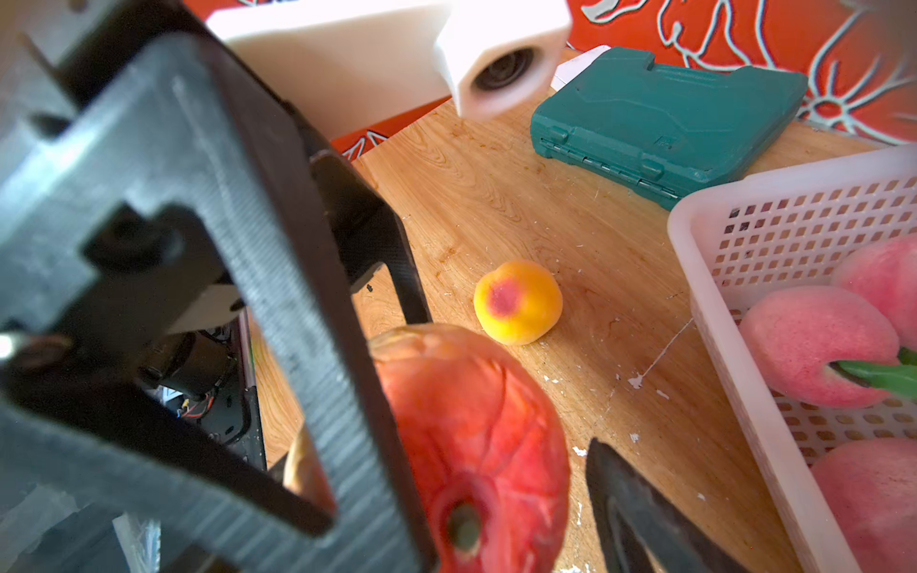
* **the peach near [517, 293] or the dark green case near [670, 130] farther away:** dark green case
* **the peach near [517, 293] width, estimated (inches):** 3.0
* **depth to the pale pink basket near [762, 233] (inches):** 10.0
